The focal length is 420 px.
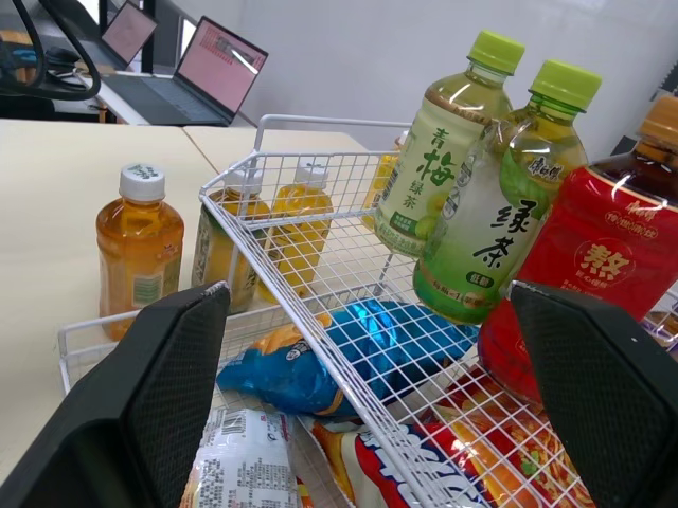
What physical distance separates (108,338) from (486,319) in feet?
0.977

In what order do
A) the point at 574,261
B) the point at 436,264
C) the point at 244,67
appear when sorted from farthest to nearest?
the point at 244,67 > the point at 436,264 > the point at 574,261

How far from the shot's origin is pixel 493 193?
21.3 centimetres

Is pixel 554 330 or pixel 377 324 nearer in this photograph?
pixel 554 330

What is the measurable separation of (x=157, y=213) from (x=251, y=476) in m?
0.191

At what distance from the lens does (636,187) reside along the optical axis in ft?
0.538

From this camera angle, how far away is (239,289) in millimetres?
371

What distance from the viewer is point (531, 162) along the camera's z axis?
19.8 centimetres

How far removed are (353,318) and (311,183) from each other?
5.68 inches

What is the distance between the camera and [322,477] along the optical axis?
29.2 centimetres

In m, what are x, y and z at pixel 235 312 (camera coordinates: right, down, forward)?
(-0.099, 0.052, 0.387)

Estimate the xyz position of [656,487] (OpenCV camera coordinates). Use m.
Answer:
(0.046, 0.034, 0.061)

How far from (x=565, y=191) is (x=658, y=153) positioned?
0.118 feet

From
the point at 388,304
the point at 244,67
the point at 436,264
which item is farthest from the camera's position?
the point at 244,67

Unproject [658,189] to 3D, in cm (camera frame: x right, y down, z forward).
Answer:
(12.5, -2.6, 16.1)

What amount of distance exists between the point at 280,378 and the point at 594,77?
22.9 centimetres

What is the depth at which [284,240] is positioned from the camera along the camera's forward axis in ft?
1.221

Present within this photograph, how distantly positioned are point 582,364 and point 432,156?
0.203 metres

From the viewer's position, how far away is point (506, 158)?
0.206 meters

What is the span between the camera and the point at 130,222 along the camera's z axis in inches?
11.52

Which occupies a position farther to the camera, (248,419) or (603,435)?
(248,419)

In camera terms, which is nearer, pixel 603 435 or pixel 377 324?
pixel 603 435

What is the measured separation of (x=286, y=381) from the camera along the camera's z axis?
9.67 inches
